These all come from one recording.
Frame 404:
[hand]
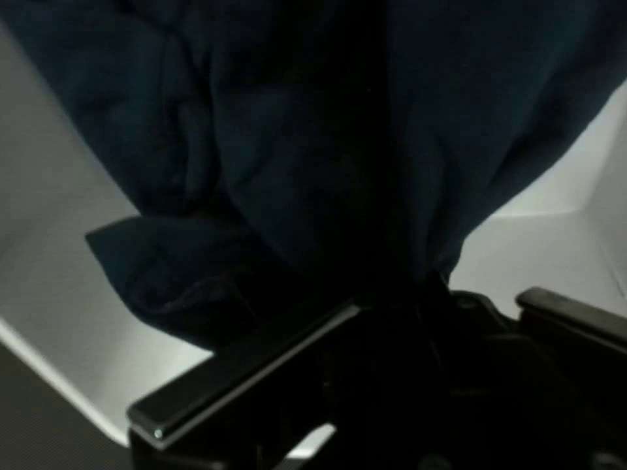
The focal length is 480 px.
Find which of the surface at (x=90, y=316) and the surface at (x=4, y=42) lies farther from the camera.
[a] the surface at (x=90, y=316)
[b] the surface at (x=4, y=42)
a

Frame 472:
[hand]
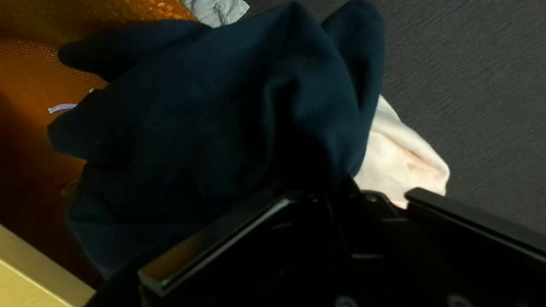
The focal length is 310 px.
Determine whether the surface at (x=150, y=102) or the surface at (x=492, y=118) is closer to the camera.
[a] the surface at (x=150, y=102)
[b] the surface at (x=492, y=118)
a

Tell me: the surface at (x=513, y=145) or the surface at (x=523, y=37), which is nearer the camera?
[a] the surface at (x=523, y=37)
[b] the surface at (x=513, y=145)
a

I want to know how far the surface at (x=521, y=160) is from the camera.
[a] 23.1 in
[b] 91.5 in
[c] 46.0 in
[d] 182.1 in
c

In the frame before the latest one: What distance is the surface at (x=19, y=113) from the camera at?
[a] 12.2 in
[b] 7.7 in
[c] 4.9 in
b

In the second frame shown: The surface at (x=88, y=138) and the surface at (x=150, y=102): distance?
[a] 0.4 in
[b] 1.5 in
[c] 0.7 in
b

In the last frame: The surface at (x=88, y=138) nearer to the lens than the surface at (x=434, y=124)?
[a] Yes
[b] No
a

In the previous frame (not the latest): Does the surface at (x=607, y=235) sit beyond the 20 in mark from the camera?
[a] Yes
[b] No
b

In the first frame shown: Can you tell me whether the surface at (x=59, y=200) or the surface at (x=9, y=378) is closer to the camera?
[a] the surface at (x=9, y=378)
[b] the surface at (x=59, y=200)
b

